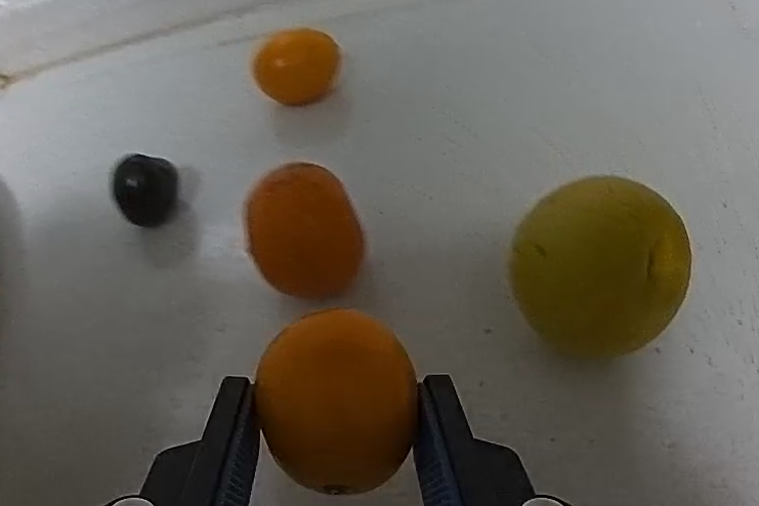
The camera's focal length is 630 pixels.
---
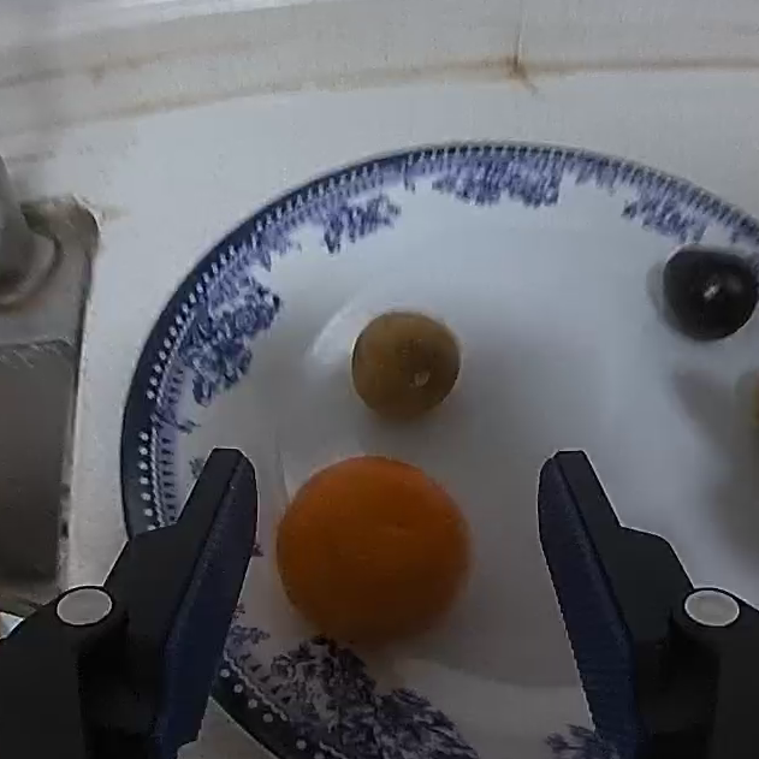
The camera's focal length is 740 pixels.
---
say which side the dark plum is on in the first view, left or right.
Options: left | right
left

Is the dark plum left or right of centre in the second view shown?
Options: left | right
right

